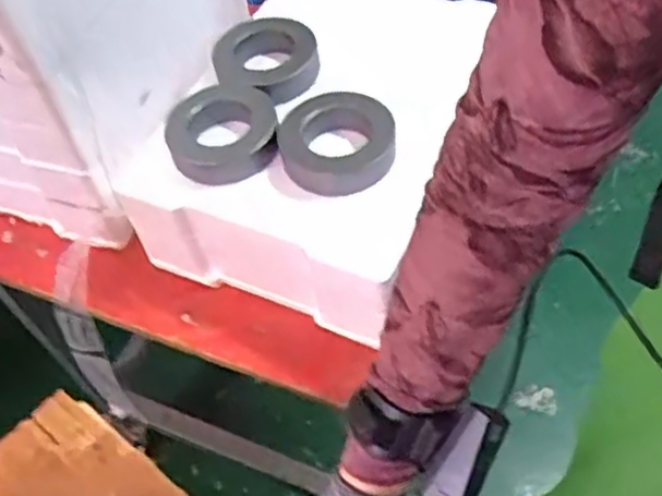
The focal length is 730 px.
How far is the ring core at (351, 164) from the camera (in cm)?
67.2
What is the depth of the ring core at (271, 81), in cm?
74.6
